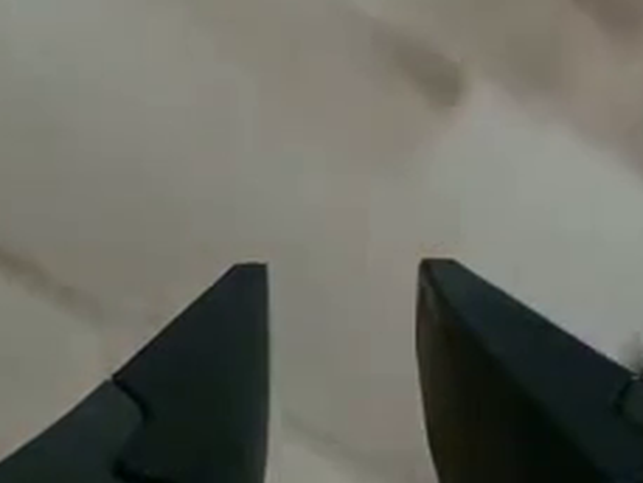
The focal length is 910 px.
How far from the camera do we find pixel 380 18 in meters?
0.210

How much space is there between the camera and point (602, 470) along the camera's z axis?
6.7cm

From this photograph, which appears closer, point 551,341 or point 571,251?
point 551,341

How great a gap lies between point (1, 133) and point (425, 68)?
9.8 centimetres

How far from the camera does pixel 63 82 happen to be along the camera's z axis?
0.669ft

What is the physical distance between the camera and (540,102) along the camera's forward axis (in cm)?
21.5

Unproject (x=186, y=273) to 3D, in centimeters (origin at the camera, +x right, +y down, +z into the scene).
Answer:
(-3.1, 0.7, 20.9)

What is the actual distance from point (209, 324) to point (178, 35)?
0.430ft

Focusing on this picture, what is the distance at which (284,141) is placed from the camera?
21.0 cm

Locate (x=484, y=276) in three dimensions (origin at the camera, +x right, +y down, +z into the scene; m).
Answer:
(0.038, 0.008, 0.216)

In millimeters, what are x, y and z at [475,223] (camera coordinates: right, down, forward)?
(36, -5, 215)

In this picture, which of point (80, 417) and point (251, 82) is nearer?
point (80, 417)

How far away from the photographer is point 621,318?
220mm

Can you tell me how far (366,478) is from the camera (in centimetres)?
21.3

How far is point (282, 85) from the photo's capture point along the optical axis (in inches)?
8.22

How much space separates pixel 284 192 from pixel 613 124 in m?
0.079

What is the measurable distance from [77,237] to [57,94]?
0.033 meters

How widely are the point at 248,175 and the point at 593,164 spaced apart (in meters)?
0.081

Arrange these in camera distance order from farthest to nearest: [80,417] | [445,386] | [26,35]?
[26,35] → [445,386] → [80,417]

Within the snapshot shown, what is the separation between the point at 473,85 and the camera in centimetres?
21.3

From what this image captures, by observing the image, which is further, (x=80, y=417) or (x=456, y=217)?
(x=456, y=217)

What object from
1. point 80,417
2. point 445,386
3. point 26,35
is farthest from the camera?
point 26,35

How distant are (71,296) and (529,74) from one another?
0.117 meters
